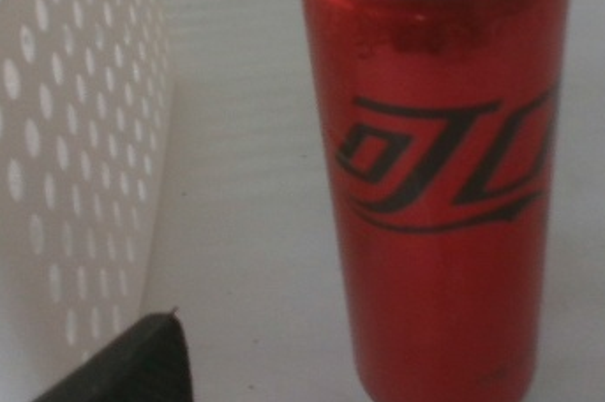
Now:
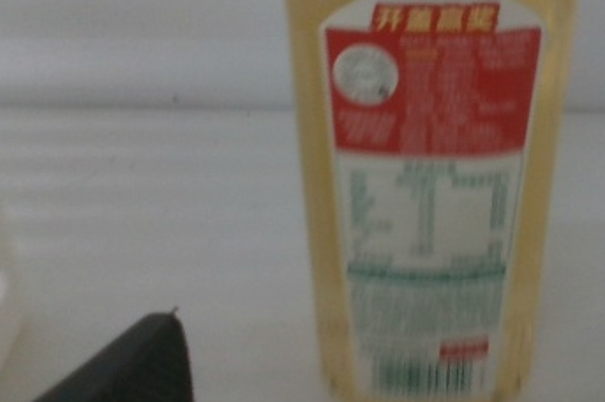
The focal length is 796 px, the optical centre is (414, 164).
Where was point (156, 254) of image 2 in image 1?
[231, 49]
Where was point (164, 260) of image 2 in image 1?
[238, 51]
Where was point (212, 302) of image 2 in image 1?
[277, 66]
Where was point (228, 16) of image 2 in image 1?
out of view
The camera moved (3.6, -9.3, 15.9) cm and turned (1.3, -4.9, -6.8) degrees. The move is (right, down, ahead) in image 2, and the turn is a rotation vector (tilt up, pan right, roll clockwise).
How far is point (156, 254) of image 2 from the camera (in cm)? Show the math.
Match in image 1: (231, 49)
Lens distortion: small
Without the rotation = (231, 49) rotated by (-1.3, 4.9, 6.8) degrees = (315, 52)
Disparity in y = 52 - 254 = -202 px
Pixels from centre = 52 - 164 = -112 px
Depth = (focal length * move down - pixels from centre * move ahead) / disparity = (796 * (-9.3) - (-112) * 15.9) / (-202) = (-7402.8 - (-1780.8)) / (-202) = -5622 / (-202) = 27.8 cm
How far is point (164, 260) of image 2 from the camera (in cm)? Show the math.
Match in image 1: (238, 51)
Lens distortion: small
Without the rotation = (238, 51) rotated by (-1.3, 4.9, 6.8) degrees = (322, 55)
Disparity in y = 55 - 260 = -205 px
Pixels from centre = 55 - 164 = -109 px
Depth = (focal length * move down - pixels from centre * move ahead) / disparity = (796 * (-9.3) - (-109) * 15.9) / (-205) = (-7402.8 - (-1733.1)) / (-205) = -5669.7 / (-205) = 27.7 cm
